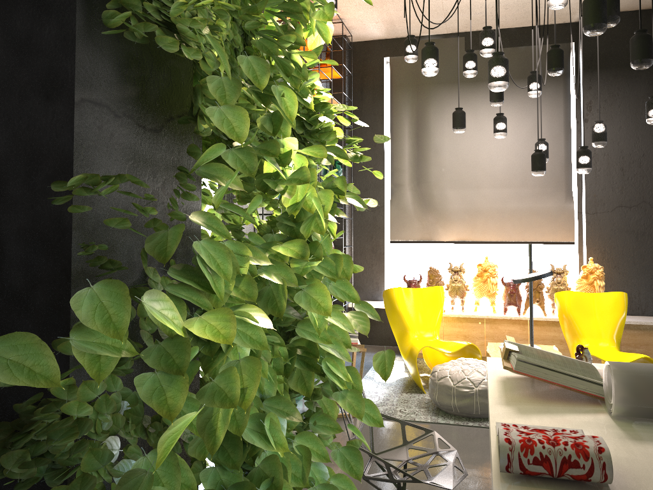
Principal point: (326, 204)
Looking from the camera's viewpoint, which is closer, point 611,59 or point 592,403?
point 592,403

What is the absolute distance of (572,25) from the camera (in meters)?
6.72

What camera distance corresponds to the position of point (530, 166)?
6.78m

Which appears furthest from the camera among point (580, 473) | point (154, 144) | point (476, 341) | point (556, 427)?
point (476, 341)

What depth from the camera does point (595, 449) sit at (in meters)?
1.49

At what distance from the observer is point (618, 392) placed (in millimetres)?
1961

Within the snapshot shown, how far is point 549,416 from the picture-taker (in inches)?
80.0

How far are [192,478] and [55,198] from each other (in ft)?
1.60

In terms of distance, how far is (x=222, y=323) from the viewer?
2.35 feet

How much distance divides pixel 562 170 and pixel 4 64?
658 cm

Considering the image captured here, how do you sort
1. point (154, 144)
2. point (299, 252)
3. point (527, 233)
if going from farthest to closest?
point (527, 233), point (154, 144), point (299, 252)

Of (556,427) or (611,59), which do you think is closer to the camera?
(556,427)

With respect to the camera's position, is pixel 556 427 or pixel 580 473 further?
pixel 556 427

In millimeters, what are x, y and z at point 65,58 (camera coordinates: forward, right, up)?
(1021, -473, 264)

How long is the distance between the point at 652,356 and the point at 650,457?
4852mm

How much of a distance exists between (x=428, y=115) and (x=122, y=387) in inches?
254

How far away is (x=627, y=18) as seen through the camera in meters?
6.36

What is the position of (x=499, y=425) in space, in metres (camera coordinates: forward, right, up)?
(1.92, 0.59, -0.75)

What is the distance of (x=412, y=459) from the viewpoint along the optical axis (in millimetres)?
2602

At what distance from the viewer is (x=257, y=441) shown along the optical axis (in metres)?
0.83

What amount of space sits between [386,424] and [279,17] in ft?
12.2

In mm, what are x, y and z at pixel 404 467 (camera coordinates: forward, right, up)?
(2596, 360, -1211)

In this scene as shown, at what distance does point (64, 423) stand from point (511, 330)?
5947 millimetres
